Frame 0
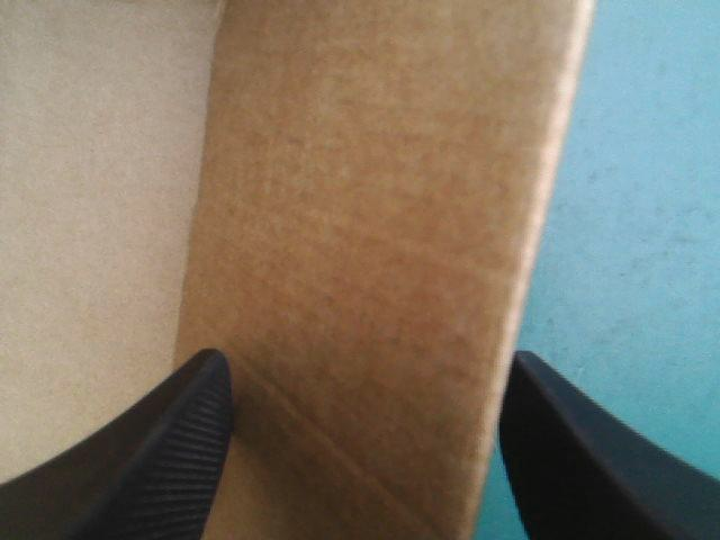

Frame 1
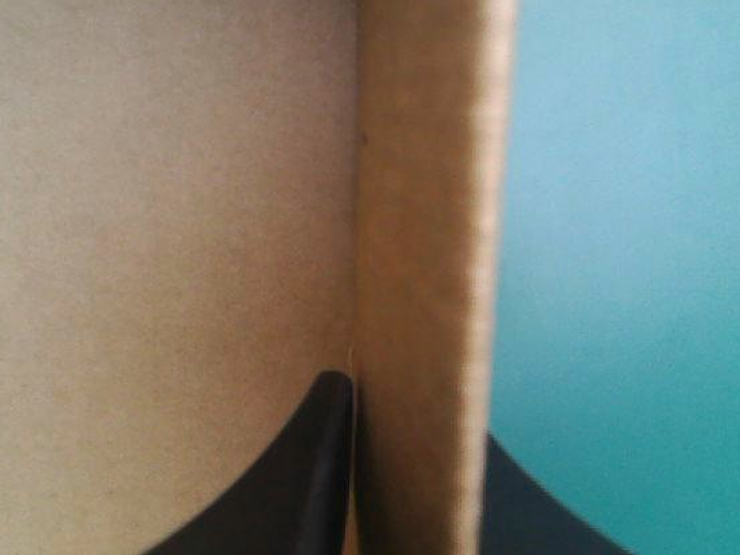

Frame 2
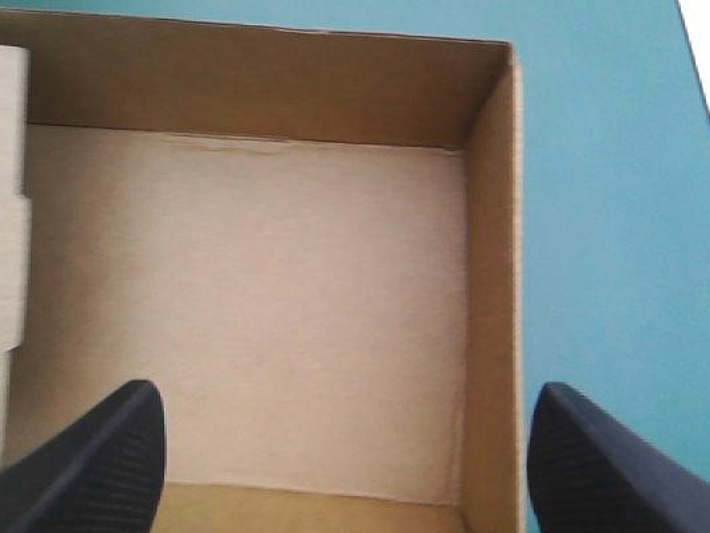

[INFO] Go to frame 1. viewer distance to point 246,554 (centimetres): 6.8
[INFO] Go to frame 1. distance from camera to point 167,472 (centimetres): 16.9
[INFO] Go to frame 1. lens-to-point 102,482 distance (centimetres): 16.8
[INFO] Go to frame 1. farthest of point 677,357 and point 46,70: point 677,357
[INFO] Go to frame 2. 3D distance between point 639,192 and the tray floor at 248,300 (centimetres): 20.3
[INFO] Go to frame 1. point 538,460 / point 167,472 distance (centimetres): 9.6
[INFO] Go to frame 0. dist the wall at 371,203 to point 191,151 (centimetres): 9.9
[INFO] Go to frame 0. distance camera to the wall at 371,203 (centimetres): 9.6
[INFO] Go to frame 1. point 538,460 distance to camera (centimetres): 18.1
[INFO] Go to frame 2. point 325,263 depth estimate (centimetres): 33.0
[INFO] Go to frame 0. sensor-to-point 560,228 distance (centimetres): 17.4
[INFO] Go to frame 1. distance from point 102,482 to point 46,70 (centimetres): 9.9
